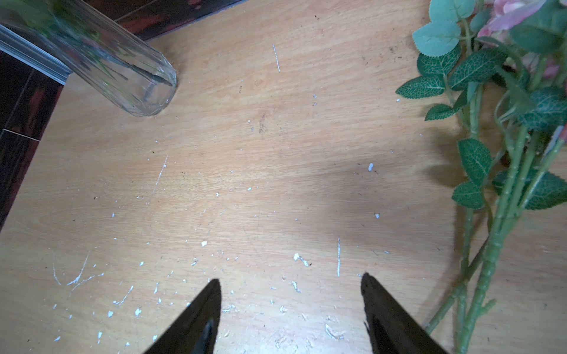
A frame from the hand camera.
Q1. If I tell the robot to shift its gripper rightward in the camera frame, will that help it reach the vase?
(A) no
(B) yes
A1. A

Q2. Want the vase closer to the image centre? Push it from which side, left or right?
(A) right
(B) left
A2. B

